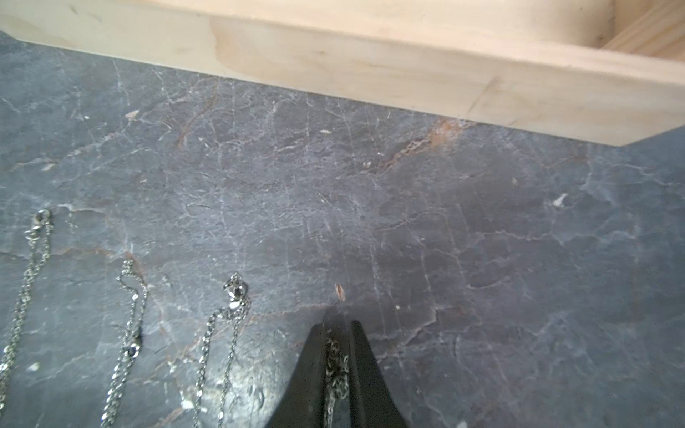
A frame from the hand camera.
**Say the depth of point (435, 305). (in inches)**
4.0

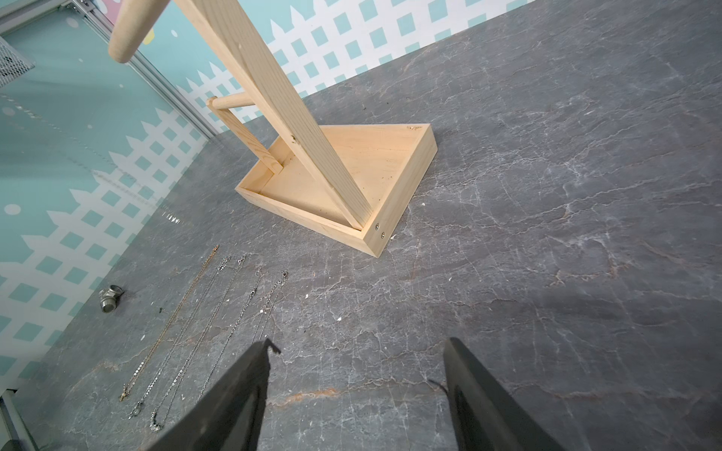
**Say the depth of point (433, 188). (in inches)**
11.1

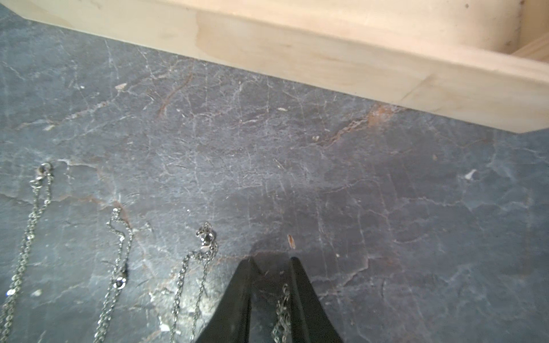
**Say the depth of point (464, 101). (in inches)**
3.6

